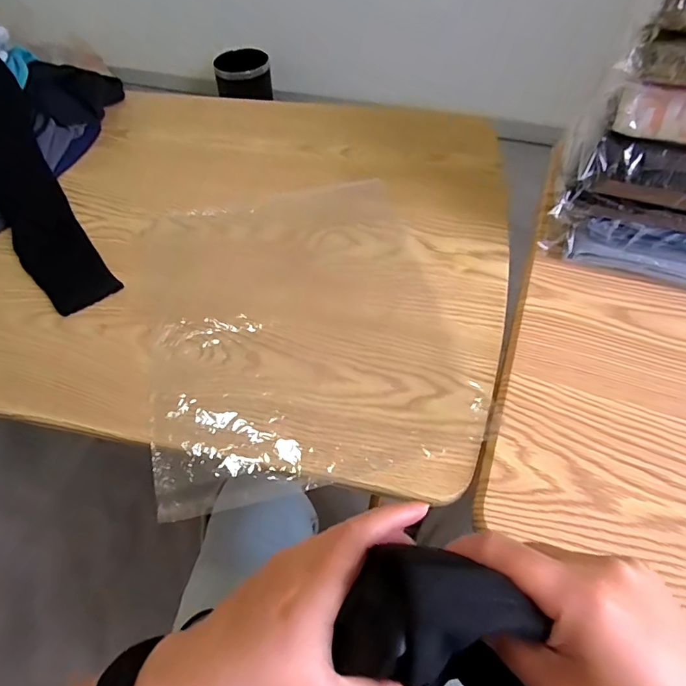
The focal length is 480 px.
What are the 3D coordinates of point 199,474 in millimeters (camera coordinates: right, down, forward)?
(-122, 111, 392)

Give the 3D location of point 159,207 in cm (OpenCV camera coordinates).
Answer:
(-23.2, -17.0, 60.2)

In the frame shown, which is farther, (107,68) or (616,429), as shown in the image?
(107,68)

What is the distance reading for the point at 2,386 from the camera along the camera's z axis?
0.445m

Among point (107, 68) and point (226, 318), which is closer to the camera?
point (226, 318)

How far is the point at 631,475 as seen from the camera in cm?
38.3

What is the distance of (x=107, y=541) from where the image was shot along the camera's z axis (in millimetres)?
1042

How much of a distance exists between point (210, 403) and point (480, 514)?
9.78 inches

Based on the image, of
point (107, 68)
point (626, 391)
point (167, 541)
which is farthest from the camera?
point (107, 68)

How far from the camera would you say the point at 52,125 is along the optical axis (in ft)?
2.169

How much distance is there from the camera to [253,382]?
446mm

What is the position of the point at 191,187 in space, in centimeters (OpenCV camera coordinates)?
(-19.7, -19.8, 61.8)

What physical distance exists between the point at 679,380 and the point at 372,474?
0.283 meters

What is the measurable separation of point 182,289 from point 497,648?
1.437 ft

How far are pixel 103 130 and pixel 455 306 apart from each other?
599 mm

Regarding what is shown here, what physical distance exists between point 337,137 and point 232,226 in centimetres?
23.5

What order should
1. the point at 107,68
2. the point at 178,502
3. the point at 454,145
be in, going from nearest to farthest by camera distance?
1. the point at 178,502
2. the point at 454,145
3. the point at 107,68

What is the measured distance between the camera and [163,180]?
628 mm

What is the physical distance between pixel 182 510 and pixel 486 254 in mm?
414

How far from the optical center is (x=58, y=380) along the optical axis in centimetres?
45.0

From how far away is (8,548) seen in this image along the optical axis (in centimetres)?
107.7

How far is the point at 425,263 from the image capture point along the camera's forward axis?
21.42 inches

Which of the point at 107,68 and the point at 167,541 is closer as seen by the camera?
the point at 167,541
